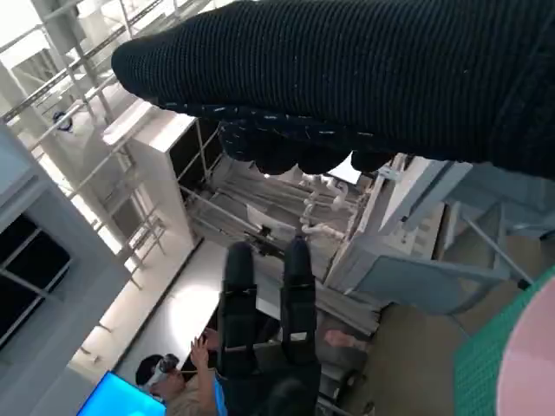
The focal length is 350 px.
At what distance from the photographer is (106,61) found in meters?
2.568

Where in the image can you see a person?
[179,382]
